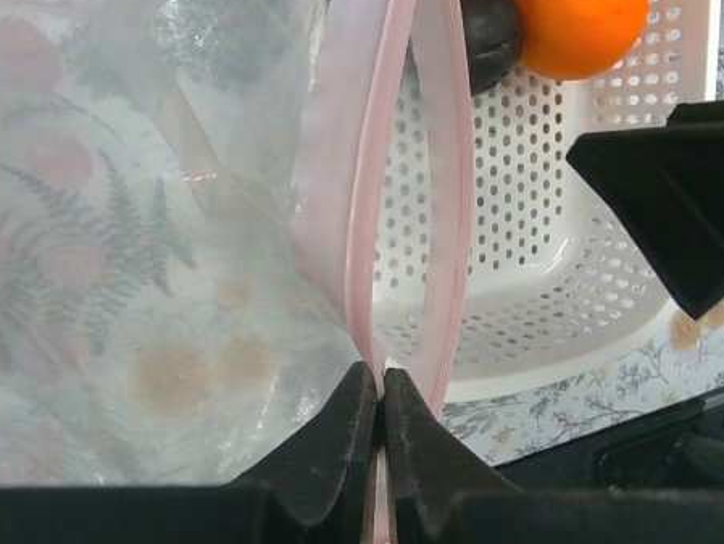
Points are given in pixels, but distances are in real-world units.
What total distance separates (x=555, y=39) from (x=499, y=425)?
252mm

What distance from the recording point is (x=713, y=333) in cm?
52.6

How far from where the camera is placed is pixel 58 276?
30.5 cm

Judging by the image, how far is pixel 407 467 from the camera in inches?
3.35

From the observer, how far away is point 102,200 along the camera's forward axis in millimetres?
308

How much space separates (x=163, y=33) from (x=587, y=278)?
28.9 cm

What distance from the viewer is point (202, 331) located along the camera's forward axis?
33.8cm

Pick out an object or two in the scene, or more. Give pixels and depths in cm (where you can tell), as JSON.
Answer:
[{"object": "zip-top bag", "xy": [76, 154], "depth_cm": 30.1}, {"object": "zipper", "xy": [366, 202]}]

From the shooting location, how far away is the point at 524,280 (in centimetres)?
41.8

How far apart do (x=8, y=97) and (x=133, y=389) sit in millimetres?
148

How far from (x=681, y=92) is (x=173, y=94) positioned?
281 mm

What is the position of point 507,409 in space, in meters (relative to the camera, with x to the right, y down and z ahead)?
(0.102, 0.097, 0.438)

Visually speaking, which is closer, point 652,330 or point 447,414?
point 652,330

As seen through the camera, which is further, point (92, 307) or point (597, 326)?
point (597, 326)

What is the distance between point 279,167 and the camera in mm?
343

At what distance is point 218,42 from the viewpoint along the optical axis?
0.321m

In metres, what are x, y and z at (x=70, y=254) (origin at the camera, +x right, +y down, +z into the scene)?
(-0.139, -0.008, 0.306)

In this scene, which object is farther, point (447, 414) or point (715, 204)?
point (447, 414)
